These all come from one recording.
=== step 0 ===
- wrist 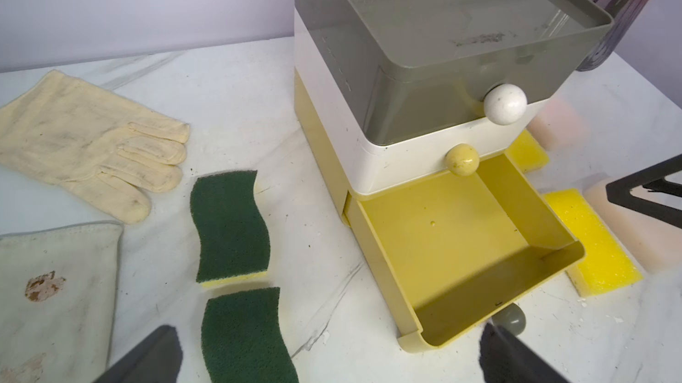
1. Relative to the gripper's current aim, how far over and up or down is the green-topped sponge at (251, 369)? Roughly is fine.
3 inches to the left, 7 inches down.
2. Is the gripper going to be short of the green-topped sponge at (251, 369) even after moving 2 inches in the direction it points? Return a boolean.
True
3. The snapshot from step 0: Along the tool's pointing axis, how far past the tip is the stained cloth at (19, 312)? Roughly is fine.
5 inches.
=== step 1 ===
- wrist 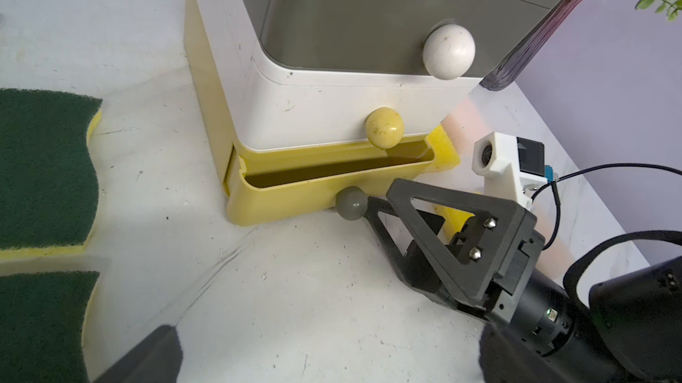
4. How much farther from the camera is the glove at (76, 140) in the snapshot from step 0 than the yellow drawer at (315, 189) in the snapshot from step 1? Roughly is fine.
5 inches.
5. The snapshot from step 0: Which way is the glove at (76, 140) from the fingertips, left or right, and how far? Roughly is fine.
12 inches to the left.
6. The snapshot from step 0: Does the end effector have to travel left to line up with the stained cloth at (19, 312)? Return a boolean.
True
